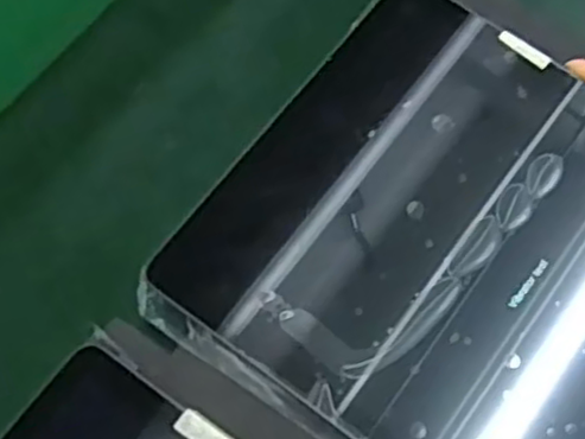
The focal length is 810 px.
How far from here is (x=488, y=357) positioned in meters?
0.29

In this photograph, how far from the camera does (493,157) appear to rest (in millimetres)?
313

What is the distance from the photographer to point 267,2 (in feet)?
1.31

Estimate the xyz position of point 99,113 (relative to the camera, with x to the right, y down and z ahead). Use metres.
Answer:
(-0.080, -0.046, 0.405)

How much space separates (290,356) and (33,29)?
0.21 m

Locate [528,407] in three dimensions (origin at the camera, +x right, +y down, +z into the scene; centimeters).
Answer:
(8.3, 6.7, 27.7)

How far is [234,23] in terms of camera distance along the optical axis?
1.314ft

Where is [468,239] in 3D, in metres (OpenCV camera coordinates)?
(0.066, 0.007, 0.303)

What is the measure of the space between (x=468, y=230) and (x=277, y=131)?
0.281 ft

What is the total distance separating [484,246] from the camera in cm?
30.0

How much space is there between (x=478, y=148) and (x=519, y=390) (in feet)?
0.32

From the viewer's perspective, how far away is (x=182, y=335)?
0.33 m

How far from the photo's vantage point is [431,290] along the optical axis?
0.986 ft

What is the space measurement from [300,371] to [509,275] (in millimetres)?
84

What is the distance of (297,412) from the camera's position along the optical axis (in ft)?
0.99

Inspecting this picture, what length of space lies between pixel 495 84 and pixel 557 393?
4.97 inches

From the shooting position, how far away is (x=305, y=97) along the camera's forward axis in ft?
1.12

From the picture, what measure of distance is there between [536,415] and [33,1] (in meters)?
0.30
